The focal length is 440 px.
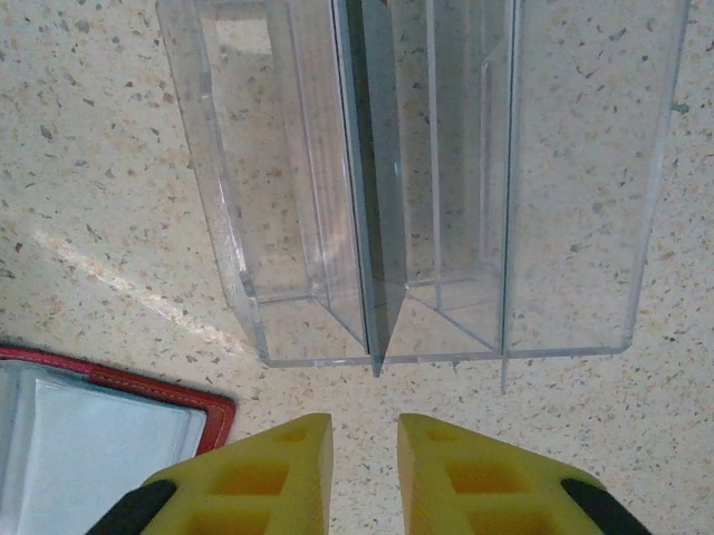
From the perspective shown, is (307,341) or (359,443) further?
(359,443)

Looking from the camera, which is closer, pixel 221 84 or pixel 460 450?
pixel 460 450

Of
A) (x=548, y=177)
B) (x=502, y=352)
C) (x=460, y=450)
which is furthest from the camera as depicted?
(x=502, y=352)

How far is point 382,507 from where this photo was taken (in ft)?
0.720

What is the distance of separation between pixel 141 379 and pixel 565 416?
19.1cm

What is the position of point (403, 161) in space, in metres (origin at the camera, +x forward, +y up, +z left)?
(0.152, 0.039, -0.016)

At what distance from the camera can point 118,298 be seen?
162 mm

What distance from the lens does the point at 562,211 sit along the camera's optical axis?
0.545 ft

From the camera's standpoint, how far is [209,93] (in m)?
0.138

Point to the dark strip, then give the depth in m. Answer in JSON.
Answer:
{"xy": [369, 167], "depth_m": 0.151}

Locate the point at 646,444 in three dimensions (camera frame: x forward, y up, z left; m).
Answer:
(0.221, -0.088, -0.147)

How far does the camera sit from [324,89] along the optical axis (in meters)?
0.141

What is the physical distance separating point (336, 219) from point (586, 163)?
0.094 meters

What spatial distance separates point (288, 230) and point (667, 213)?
149mm

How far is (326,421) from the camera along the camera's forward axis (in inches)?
3.31

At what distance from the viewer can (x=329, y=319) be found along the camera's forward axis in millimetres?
174

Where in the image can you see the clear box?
(446, 167)

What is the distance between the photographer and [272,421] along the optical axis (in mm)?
191

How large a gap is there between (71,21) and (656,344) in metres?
0.254
